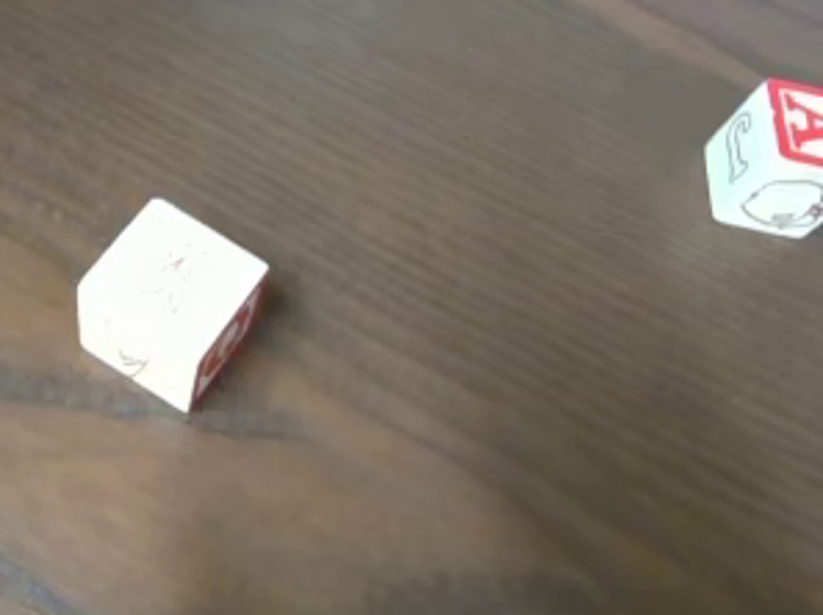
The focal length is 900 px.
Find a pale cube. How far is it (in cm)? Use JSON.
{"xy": [785, 156], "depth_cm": 23.9}
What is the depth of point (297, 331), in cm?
22.2
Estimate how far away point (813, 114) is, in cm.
24.8
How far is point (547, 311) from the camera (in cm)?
23.7
